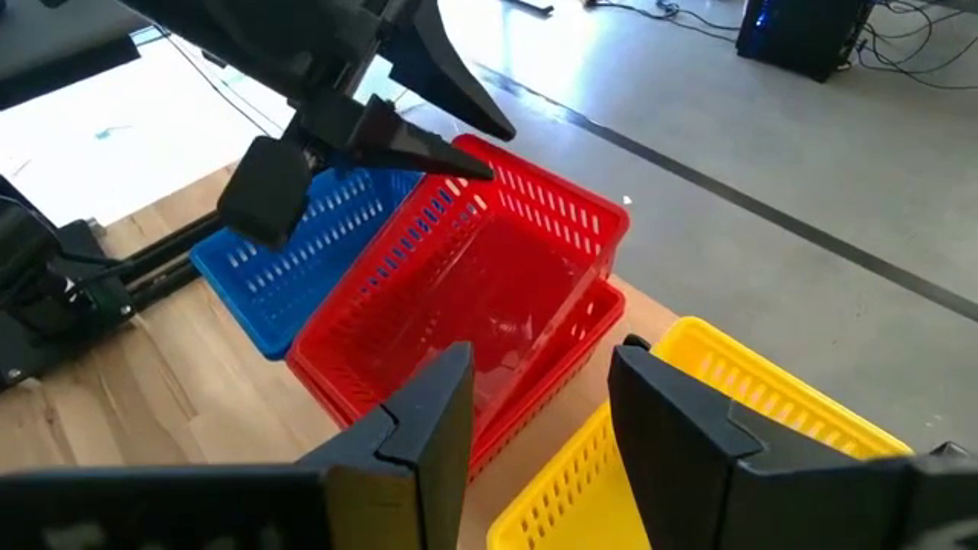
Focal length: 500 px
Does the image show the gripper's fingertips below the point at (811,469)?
No.
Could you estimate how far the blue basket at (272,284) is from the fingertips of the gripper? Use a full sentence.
The Euclidean distance from the gripper fingertips to the blue basket at (272,284) is 11.7 inches.
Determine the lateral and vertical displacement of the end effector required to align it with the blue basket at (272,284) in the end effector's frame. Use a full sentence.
Aligning the claw with the blue basket at (272,284) in the gripper's frame takes 6.8 inches left and 2.9 inches down.
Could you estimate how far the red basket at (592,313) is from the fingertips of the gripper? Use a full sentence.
The Euclidean distance from the gripper fingertips to the red basket at (592,313) is 8.1 inches.
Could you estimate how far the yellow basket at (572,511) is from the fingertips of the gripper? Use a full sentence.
The Euclidean distance from the gripper fingertips to the yellow basket at (572,511) is 12.9 inches.
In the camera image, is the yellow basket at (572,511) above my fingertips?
No.
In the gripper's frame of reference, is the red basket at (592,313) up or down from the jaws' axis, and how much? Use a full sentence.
The up/down move of the end effector in its own frame that lines it up with the red basket at (592,313) is 2.9 inches down.
